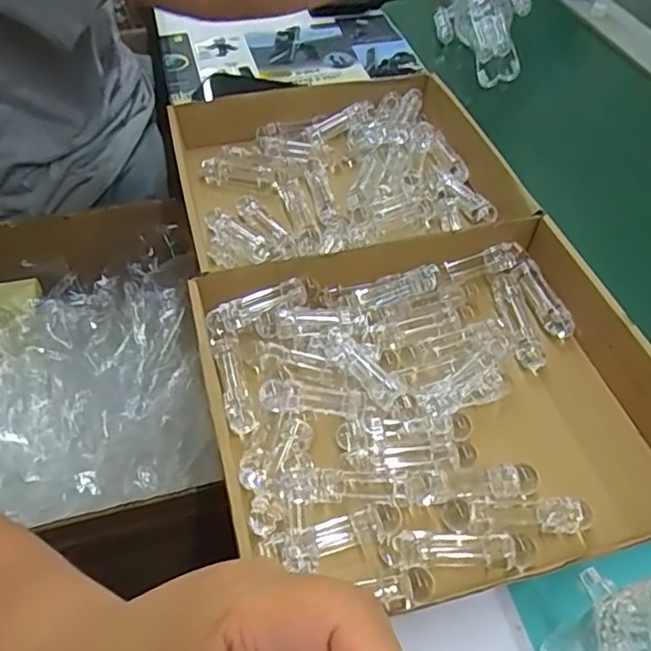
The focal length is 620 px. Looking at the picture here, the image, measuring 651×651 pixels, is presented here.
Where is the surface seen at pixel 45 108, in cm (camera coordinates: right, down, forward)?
(-38.2, -29.6, 84.7)

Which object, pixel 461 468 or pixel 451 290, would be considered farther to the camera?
pixel 451 290

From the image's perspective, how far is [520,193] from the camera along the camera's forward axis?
1.898 feet

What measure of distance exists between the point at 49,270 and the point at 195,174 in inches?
11.37

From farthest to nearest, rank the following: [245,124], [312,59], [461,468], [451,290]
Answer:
[312,59]
[245,124]
[451,290]
[461,468]

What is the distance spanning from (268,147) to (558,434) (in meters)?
0.414

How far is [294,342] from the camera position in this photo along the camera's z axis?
0.491m

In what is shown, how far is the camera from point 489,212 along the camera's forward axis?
0.602 meters

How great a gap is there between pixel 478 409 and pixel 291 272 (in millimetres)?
184

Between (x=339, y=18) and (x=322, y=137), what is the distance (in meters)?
0.351

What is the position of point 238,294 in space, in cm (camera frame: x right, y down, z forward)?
(-6.9, -2.5, 49.7)

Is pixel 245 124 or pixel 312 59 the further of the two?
pixel 312 59

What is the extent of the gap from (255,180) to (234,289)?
0.660 feet

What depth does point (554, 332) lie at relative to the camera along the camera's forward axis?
20.43 inches

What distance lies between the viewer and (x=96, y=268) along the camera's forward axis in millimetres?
831

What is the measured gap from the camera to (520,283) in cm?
54.6

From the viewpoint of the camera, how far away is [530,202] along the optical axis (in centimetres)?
56.7

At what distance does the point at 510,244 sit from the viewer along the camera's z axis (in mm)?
547

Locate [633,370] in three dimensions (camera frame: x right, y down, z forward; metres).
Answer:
(0.225, 0.033, 0.453)

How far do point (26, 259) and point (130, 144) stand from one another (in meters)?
0.253

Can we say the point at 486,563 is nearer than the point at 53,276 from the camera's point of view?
Yes

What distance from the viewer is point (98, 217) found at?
783mm

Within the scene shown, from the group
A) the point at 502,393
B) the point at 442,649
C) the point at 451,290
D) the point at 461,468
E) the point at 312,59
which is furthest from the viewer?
the point at 312,59
